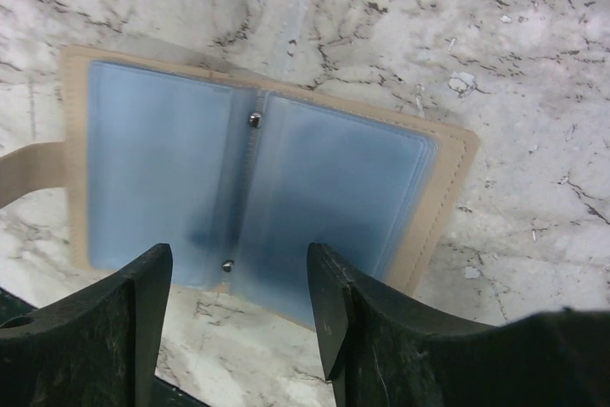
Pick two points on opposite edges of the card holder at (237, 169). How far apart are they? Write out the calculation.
Actual size ≈ 9.6 cm
Edge pixels: (184, 285), (236, 76)
Size in the image = sqrt((236 - 184)^2 + (285 - 76)^2) = 215 px
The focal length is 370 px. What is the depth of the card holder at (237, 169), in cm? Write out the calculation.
Distance = focal length * actual size / size in the image = 370 * 9.6 / 215 = 16.5 cm
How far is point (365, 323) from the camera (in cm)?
7.9
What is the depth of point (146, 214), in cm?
16.1
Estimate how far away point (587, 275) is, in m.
0.13
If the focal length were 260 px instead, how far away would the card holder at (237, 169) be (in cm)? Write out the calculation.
Distance = focal length * actual size / size in the image = 260 * 9.6 / 215 = 11.6 cm
